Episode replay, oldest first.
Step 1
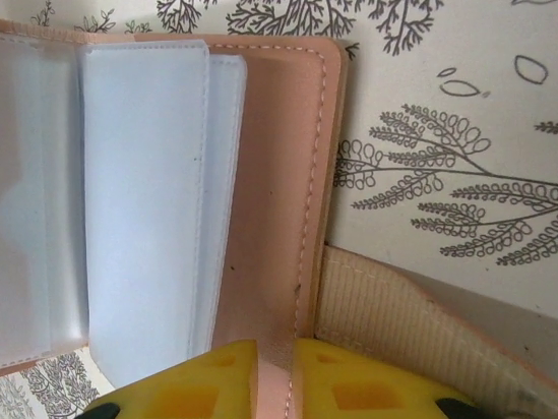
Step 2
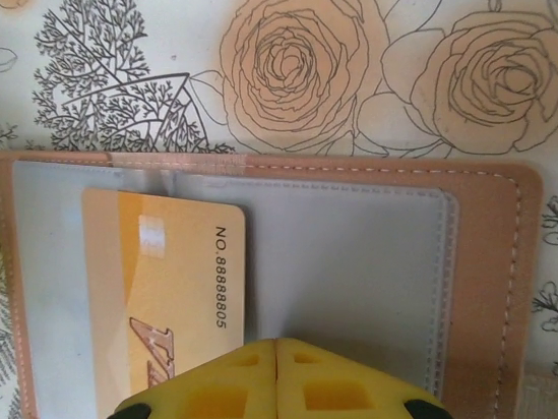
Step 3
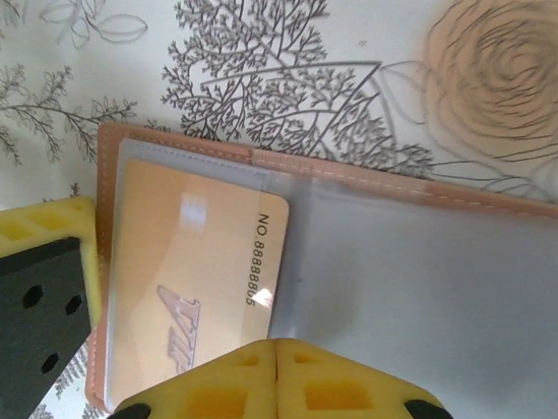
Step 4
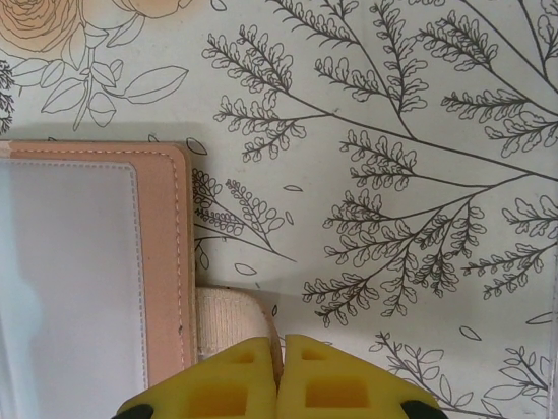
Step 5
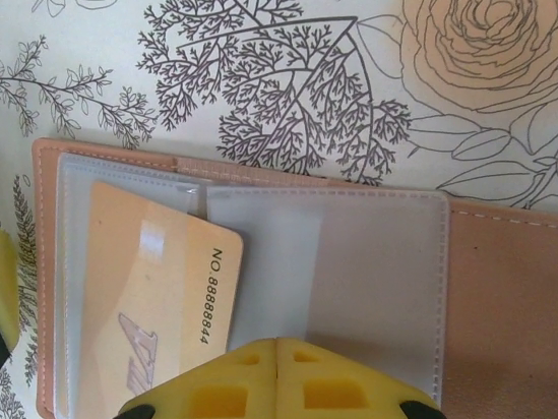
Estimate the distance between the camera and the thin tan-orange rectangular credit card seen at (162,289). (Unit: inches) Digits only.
4.4
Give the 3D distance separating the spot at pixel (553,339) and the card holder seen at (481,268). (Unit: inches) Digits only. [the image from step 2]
0.7
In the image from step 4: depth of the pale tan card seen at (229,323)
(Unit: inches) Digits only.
4.5
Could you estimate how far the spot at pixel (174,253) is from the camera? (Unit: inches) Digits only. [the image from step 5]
4.3
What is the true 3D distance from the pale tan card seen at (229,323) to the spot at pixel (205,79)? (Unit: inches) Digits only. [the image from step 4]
2.7
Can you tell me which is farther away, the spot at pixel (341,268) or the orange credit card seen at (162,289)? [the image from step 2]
orange credit card seen at (162,289)
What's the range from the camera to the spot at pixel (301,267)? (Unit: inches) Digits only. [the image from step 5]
3.8
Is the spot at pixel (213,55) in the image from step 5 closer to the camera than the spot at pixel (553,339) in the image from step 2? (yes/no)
No.
